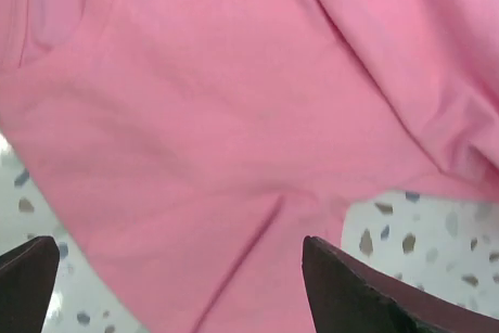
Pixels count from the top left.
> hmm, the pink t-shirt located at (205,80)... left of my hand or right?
right
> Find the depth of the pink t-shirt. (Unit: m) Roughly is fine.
approx. 0.31 meters
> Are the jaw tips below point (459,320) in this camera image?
no
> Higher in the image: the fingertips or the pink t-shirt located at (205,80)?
the pink t-shirt located at (205,80)
